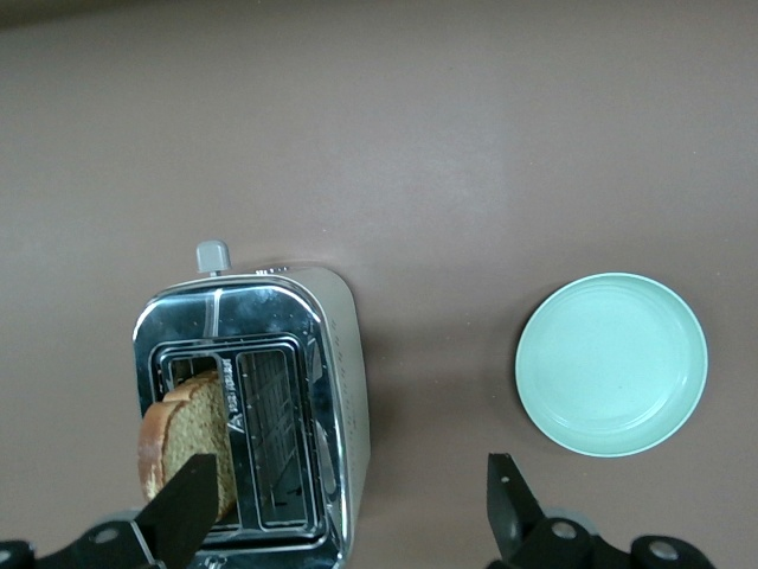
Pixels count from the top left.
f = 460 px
1. Relative to the toaster, does the gripper go toward or away from it when sliding slightly right in the camera's view? Answer in JSON.
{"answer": "away from"}
2. To tap the toaster on the edge farthest from the gripper, which edge should the gripper aim for, right or left as seen by the camera? Answer in JSON.
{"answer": "left"}
